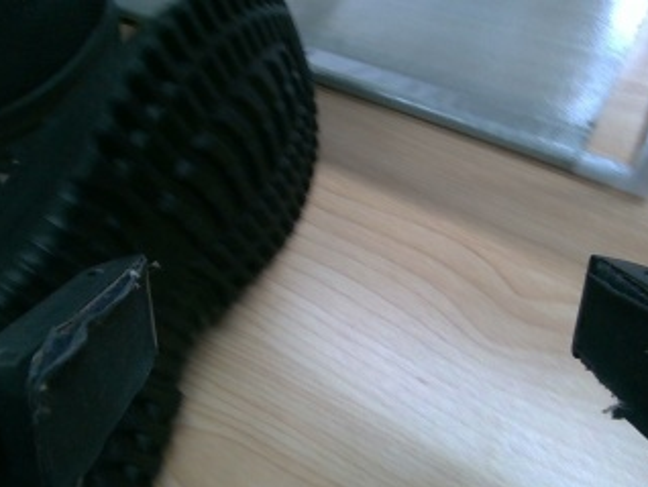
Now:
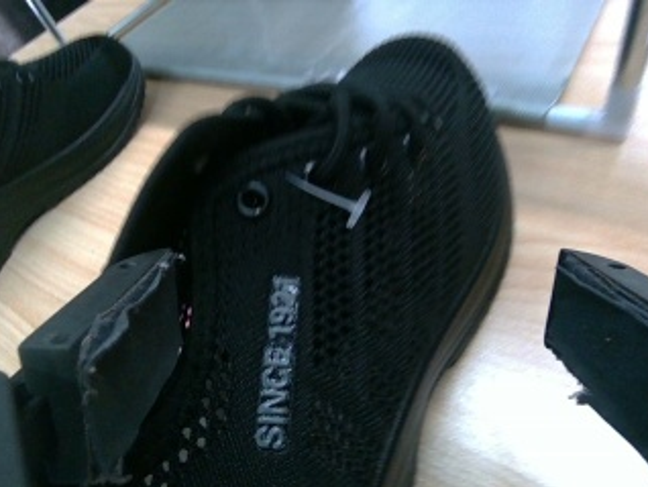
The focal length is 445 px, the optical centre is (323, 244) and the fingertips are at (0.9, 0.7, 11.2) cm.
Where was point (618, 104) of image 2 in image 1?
out of view
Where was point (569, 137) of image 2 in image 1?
[593, 186]
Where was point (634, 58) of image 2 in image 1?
out of view
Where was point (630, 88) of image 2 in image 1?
out of view
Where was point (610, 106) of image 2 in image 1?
[638, 164]
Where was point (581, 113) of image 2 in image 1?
[608, 164]
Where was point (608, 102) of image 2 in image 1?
[635, 158]
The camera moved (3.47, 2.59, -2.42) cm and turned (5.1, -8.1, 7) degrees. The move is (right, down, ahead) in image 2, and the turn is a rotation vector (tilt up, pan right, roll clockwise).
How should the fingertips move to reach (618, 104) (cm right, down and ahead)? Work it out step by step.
In image 1: out of view, so can't triangulate
Depth by eye ~ 20.5 cm
Right of the camera ~ 13.8 cm
Down from the camera ~ -6.5 cm
Offset = (right, down, depth) - fingertips = (13.8, -6.5, 20.5) - (0.9, 0.7, 11.2) = (12.9, -7.2, 9.3) cm
Is that point where the fingertips would close? no
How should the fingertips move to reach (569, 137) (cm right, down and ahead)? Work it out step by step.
In image 1: (593, 186)
Lens distortion: small
Corrected for the turn = (593, 186) rotated by (-5.1, 8.1, -7) degrees = (676, 183)
Disparity in x = 676 - 569 = 107 px
Pixels from centre = 676 - 323 = 353 px
Depth = (focal length * move right - pixels from centre * move ahead) / disparity = (445 * 3.47 - 353 * (-2.42)) / 107 = (1544.15 - (-854.26)) / 107 = 2398.41 / 107 = 22.4 cm
Right of the camera ~ 12.6 cm
Down from the camera ~ -5.4 cm
Offset = (right, down, depth) - fingertips = (12.6, -5.4, 22.4) - (0.9, 0.7, 11.2) = (11.7, -6.1, 11.2) cm
Is that point where the fingertips would close? no
